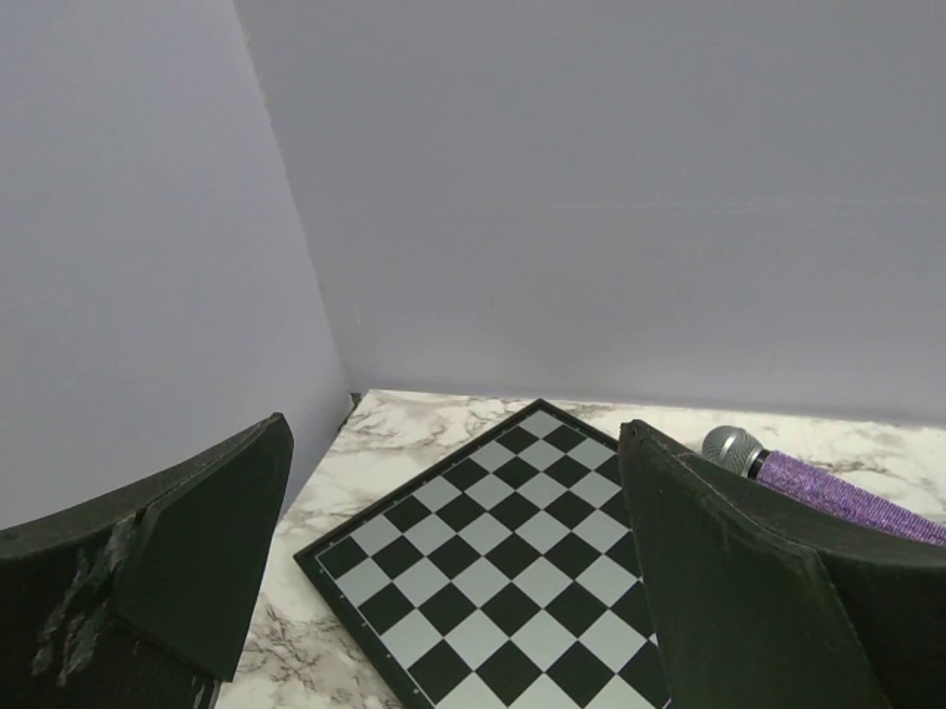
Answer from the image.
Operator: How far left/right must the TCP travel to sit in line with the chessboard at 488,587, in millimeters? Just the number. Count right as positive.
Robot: 16
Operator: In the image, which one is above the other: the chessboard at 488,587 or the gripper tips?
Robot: the gripper tips
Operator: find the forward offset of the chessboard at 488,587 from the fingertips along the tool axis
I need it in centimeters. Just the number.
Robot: 8
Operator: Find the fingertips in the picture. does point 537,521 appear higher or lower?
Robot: lower
